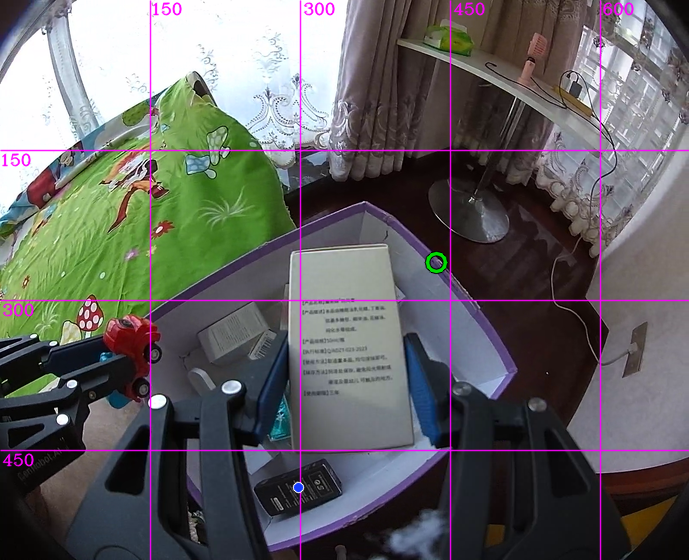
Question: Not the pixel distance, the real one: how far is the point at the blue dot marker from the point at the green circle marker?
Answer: Approximately 26.8cm

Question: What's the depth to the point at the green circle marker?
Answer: Approximately 25.4cm

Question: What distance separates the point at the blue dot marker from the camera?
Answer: Approximately 19.6cm

